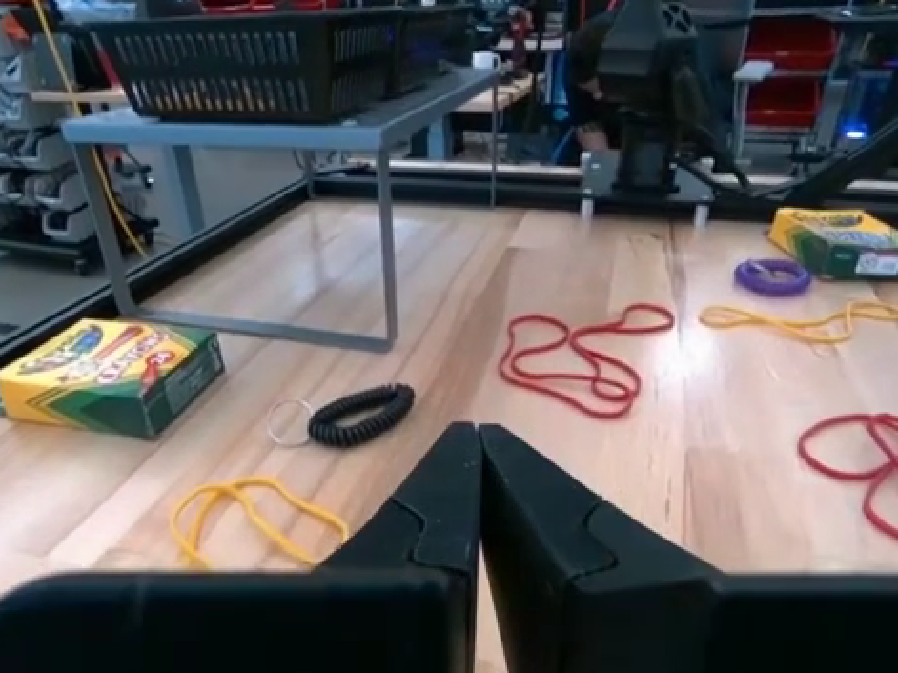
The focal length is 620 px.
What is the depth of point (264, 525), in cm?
26.2
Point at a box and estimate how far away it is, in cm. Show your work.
Position in the image: (115, 378)
Edges: (9, 366), (205, 387)
Apparent size = √((205 - 9)² + (387 - 366)²) = 197 px
Physical size ≈ 10.6 cm
Distance = focal length × physical size / apparent size = 620 × 10.6 / 197 = 33.4 cm
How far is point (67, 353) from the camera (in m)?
0.348
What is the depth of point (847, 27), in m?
2.951
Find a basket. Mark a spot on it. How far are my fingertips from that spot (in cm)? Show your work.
Where the fingertips would meet: at (479, 457), depth ≈ 11.0 cm
Basket: at (279, 67), depth ≈ 31.8 cm
Forward = object depth - fingertip depth = 31.8 - 11.0 = 20.8 cm
Right of the fingertips ≈ -8.4 cm
Down from the fingertips ≈ -16.5 cm
Total distance = √(forward² + right² + down²) = √(20.8² + (-8.4)² + (-16.5)²) = 27.8 cm
